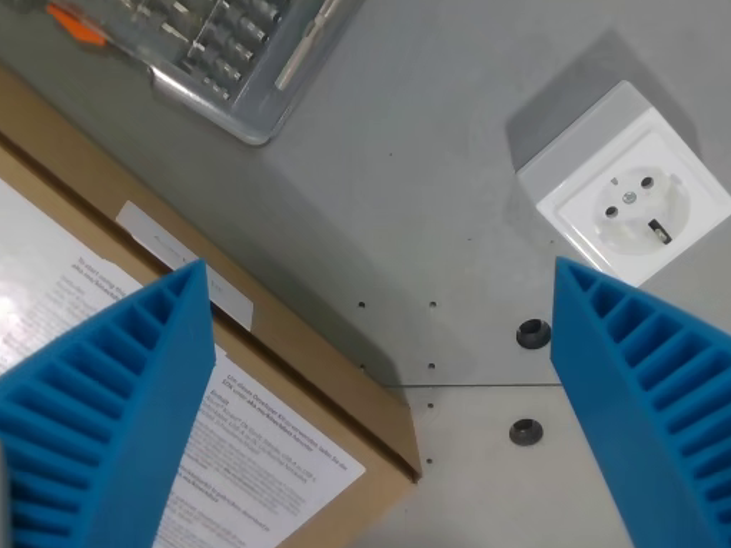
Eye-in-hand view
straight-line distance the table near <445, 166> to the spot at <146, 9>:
14.8 centimeters.
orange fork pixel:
Orange fork not found.
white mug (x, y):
Not in frame.
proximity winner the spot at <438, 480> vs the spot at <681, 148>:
The spot at <681, 148>.
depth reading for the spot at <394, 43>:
38.1 centimeters.
